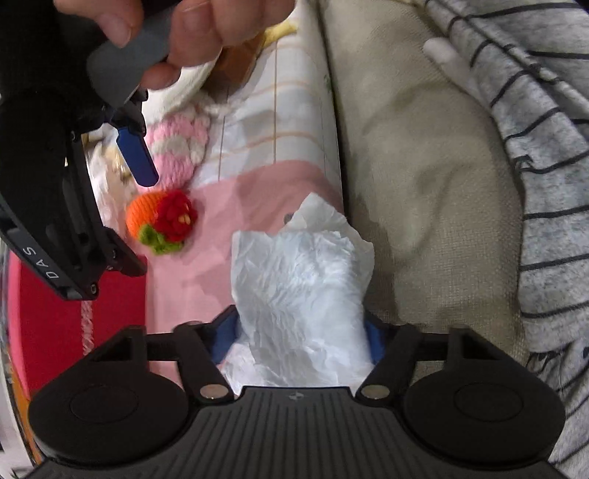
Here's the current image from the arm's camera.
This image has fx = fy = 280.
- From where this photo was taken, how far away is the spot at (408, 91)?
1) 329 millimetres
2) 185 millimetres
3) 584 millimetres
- 2
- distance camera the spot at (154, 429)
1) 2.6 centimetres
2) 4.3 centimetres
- 2
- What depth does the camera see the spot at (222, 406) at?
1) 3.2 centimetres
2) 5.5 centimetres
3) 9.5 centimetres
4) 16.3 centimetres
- 2
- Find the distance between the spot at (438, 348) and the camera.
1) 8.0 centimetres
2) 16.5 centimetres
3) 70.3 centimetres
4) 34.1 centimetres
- 1
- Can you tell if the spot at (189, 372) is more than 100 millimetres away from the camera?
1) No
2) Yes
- 1
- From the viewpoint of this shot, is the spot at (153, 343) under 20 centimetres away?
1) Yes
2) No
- 1
